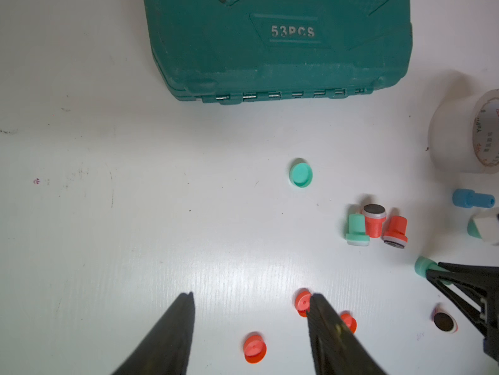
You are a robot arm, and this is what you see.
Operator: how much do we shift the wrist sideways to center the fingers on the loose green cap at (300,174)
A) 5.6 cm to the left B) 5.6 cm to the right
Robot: B
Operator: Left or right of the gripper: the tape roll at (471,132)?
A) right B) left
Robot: A
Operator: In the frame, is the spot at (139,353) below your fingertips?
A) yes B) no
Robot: A
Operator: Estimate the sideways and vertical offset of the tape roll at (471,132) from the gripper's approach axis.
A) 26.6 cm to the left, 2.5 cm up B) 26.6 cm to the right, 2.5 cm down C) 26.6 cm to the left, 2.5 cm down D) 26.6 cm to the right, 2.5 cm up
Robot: D
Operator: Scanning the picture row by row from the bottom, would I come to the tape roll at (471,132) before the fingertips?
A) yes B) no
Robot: B
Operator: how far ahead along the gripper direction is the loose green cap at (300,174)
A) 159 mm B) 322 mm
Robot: A
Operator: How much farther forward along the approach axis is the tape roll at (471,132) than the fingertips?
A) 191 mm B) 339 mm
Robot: A
